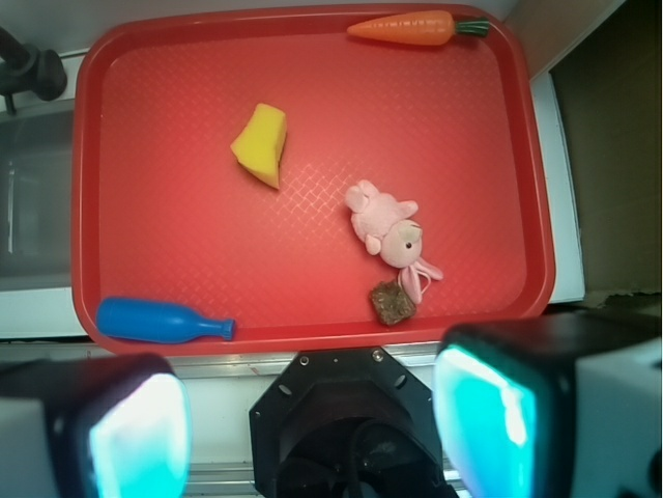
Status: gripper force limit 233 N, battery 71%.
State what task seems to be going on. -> Probably picking objects from a tray.
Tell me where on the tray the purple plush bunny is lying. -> The bunny is pink, not purple; it's right of centre.
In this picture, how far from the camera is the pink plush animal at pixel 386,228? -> 28.7 cm.
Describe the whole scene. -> A red tray holds a toy carrot, a yellow angular piece, a pink plush bunny, a small brown block and a blue bottle. The gripper's black body and two fingers with glowing cyan surfaces are at the bottom edge. Part of a grey basin and a dark fixture can be seen on the left.
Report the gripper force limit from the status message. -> 233 N
